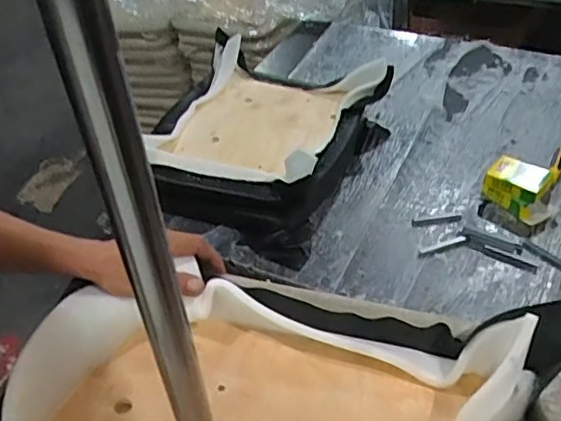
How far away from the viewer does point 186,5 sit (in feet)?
6.43

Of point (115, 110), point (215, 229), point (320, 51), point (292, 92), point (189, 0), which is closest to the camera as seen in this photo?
point (115, 110)

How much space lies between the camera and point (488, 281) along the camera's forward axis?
3.657 ft

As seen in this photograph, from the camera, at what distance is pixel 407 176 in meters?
1.35

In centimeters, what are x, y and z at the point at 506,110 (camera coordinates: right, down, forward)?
(55.9, -24.9, 147.8)

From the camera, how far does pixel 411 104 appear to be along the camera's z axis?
5.102 feet

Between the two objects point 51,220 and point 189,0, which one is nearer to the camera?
point 189,0

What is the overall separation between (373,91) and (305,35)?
59.8 cm

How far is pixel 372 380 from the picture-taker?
1.957 ft

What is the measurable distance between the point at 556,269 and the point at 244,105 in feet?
2.52

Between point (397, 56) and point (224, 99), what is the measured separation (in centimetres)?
60.2

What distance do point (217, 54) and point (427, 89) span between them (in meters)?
0.56

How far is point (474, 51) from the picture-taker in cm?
169.8

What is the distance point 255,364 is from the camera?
62.7cm

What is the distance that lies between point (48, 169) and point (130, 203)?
100.57 inches

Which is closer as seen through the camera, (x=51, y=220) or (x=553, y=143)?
(x=553, y=143)

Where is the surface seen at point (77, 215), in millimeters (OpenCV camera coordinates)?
(-839, 20, 2468)

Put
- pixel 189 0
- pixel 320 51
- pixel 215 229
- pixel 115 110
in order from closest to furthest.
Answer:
pixel 115 110 → pixel 215 229 → pixel 320 51 → pixel 189 0

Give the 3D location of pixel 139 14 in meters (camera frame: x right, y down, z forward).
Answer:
(-0.493, -0.687, 2.091)

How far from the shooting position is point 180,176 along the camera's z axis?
4.065 ft

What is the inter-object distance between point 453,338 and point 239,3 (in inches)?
63.79

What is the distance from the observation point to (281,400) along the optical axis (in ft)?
1.92

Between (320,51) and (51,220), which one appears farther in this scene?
(51,220)
